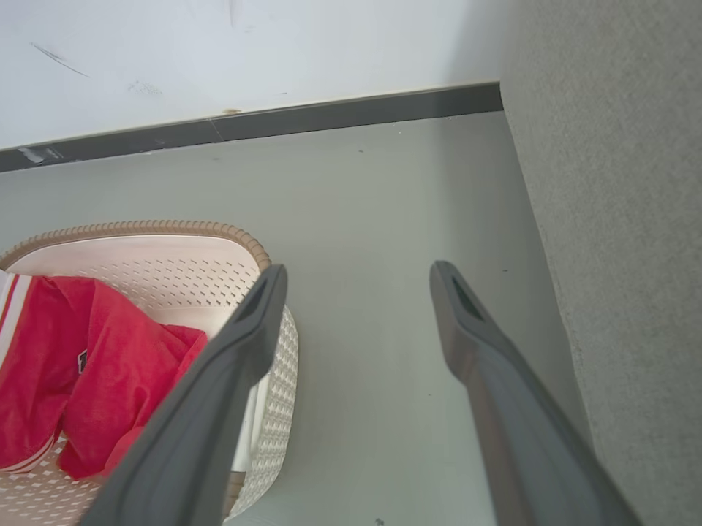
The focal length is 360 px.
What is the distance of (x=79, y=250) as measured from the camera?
0.323 meters

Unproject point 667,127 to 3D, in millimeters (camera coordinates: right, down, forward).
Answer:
(125, -54, 144)

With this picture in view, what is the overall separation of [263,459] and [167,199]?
15.89 inches

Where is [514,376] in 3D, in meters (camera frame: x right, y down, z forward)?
(0.032, 0.022, 0.072)

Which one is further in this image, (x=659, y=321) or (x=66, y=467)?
(x=66, y=467)

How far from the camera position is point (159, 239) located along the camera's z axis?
0.980 ft

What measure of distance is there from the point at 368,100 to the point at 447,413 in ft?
1.276

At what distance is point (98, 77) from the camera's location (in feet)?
1.512

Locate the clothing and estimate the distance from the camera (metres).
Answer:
[91,365], 0.336 metres

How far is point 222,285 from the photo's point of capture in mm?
342

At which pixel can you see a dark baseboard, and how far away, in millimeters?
(236,131), 535 millimeters

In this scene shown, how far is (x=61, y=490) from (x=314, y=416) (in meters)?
0.227

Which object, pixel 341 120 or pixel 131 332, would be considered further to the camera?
pixel 341 120

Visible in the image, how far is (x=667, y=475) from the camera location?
0.151 metres

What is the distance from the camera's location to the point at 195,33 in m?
0.405

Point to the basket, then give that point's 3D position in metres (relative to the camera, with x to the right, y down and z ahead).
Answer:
[163, 226], at (-0.152, -0.030, 0.289)

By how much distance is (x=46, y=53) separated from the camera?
42.8 centimetres

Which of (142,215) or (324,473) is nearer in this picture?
(324,473)

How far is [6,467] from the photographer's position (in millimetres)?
289

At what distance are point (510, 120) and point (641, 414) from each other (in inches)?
10.19

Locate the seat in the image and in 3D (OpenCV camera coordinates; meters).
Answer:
[675,220], at (0.125, -0.017, 0.141)
